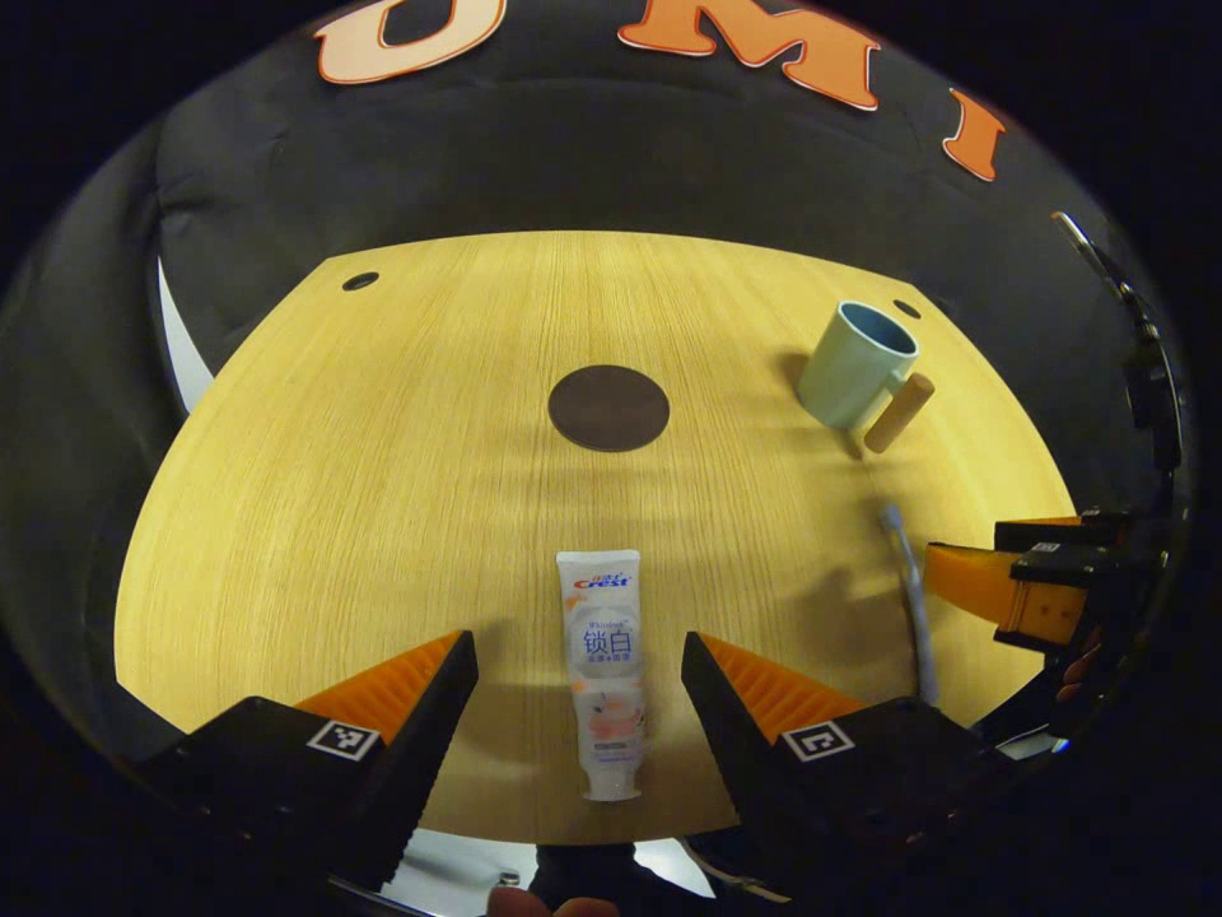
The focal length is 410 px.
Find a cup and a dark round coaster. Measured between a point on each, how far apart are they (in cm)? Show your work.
Cup: at (856, 363), depth ≈ 25.9 cm
Dark round coaster: at (609, 408), depth ≈ 32.2 cm
Offset in the image plane ≈ 19.9 cm
Depth offset = 32.2 - 25.9 = 6.3 cm
Total distance = √(offset in the image plane² + depth offset²) = √(19.9² + 6.3²) = 20.9 cm
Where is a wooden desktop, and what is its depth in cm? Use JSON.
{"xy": [377, 446], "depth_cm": 30.2}
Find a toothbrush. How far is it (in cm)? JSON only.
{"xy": [912, 599], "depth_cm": 21.8}
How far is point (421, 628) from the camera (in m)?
0.224
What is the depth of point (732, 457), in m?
0.296
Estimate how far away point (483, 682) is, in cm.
20.6
